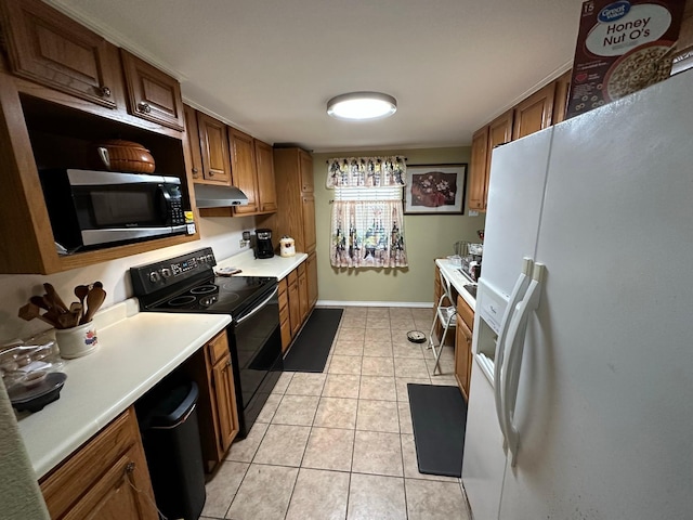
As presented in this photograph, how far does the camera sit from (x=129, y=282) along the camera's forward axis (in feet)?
5.56

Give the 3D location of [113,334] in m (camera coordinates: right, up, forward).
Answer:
(-1.20, -0.38, 1.43)

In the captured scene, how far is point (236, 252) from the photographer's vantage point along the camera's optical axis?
304cm

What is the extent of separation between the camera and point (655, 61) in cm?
61

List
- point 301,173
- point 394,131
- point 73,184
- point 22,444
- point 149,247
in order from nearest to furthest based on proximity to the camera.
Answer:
point 22,444 → point 73,184 → point 149,247 → point 394,131 → point 301,173

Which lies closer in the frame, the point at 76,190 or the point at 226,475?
the point at 76,190

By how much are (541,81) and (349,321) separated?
2934 millimetres

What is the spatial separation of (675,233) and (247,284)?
218 centimetres

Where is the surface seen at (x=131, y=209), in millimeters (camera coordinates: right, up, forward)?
(-1008, 236, 1309)

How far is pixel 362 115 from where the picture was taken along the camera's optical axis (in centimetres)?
194

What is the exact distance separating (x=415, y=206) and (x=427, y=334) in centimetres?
164

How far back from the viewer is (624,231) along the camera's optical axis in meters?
0.52

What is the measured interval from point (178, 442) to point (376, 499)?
3.39 feet

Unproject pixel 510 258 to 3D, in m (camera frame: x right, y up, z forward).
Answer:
(0.56, 0.01, 0.95)

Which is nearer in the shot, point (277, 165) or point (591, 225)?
point (591, 225)

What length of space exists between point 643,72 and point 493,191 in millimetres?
530

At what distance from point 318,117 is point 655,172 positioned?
83.6 inches

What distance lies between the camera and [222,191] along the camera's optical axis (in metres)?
2.14

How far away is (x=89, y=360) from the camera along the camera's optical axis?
1197mm

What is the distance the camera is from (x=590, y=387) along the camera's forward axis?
0.61m

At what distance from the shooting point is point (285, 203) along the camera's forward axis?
3297mm

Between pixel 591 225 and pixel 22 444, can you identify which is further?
pixel 591 225

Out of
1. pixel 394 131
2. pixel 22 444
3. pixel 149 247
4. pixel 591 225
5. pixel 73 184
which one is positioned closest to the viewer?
pixel 22 444
